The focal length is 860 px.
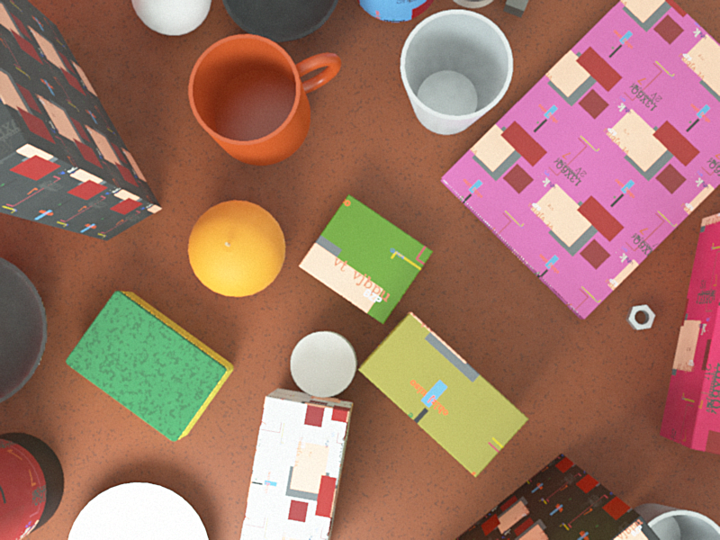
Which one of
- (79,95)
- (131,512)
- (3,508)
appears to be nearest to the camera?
(3,508)

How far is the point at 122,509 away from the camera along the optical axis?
73.4 cm

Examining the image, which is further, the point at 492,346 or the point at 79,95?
the point at 492,346

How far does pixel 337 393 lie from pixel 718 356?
30.0 cm

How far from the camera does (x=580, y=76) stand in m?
0.730

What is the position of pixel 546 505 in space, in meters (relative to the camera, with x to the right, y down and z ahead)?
(0.138, 0.174, 0.636)

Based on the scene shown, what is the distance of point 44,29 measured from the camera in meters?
0.703

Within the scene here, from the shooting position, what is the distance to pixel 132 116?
0.758 m

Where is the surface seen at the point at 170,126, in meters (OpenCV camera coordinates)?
(-0.167, -0.126, 0.757)

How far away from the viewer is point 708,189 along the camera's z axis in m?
0.721

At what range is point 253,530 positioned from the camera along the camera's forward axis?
2.165 feet

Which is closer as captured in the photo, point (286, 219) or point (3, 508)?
point (3, 508)

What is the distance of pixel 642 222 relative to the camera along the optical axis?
722 millimetres

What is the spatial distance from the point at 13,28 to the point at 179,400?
12.19 inches

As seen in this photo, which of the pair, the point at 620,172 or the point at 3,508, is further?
the point at 620,172

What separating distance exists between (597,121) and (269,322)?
328 millimetres

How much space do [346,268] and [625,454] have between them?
11.19 inches

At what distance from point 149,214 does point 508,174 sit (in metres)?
0.311

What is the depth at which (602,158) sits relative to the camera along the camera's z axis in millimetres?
726

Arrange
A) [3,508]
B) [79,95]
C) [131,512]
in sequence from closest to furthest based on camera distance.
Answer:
1. [3,508]
2. [79,95]
3. [131,512]

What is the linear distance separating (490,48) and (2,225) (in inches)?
17.54

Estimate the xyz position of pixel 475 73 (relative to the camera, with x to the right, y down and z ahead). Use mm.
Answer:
(97, -166, 725)

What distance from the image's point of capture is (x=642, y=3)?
73.2 cm
